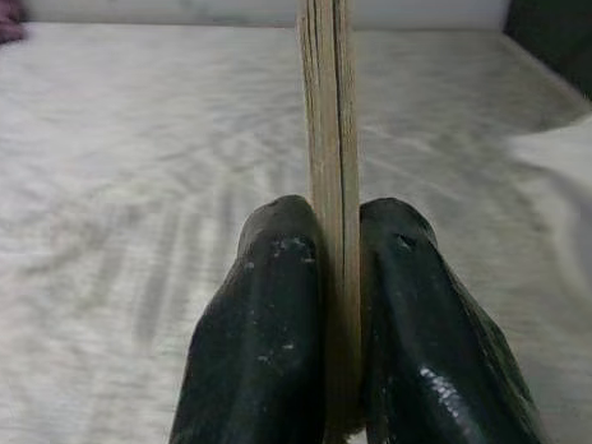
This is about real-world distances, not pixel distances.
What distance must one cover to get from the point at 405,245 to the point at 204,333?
0.029 m

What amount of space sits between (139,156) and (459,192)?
0.476 metres

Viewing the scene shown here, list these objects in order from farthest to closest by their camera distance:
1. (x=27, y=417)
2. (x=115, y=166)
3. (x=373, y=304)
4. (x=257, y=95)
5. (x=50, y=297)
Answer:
1. (x=257, y=95)
2. (x=115, y=166)
3. (x=50, y=297)
4. (x=27, y=417)
5. (x=373, y=304)

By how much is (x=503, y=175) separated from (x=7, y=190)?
71.0 cm

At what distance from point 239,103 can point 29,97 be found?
0.380m

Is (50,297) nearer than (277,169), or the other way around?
(50,297)

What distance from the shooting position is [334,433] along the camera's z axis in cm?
7.8

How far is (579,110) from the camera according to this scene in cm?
95.3

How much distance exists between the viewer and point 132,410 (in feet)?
1.477

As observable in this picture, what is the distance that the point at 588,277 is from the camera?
0.558 metres

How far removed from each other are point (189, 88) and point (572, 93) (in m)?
0.759

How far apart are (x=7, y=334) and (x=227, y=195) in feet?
1.009

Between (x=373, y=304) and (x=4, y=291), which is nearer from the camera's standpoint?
(x=373, y=304)

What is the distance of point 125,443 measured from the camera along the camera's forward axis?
1.401 feet

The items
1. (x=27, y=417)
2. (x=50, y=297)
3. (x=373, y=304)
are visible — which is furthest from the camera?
(x=50, y=297)

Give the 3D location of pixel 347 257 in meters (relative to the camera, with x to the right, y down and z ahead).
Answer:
(0.007, 0.005, 0.075)

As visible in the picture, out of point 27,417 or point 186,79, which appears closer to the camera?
point 27,417

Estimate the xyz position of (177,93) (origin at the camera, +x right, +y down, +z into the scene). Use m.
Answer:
(-0.221, -0.240, 0.950)

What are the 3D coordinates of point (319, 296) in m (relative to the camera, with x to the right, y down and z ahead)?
(0.003, 0.010, 0.068)

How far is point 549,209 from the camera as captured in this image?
62.3 cm

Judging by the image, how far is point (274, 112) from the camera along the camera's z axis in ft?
2.961

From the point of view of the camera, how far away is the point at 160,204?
68.3 centimetres

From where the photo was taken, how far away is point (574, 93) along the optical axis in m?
1.015
